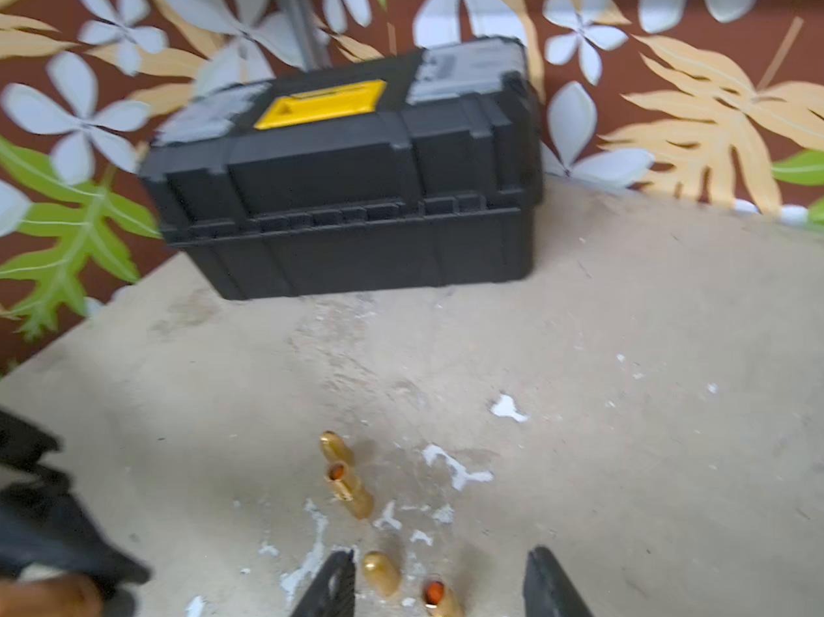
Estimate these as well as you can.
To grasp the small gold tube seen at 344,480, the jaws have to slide left.
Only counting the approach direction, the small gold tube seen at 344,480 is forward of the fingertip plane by 17 cm.
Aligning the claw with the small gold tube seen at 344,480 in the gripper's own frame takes 7 cm to the left and 14 cm down.
